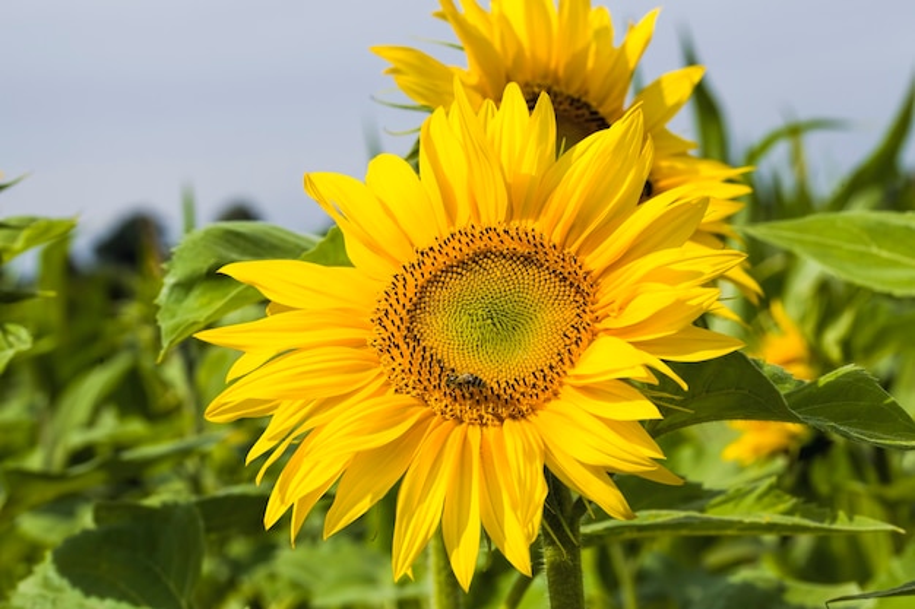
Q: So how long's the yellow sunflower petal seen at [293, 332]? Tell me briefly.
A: Around 6.1 cm long.
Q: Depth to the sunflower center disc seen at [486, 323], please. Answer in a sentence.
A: It's roughly 65.7 cm from the lens.
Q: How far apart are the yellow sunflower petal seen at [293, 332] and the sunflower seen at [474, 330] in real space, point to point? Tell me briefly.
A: 6.5 cm
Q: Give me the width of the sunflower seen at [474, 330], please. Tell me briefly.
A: 18.2 cm wide.
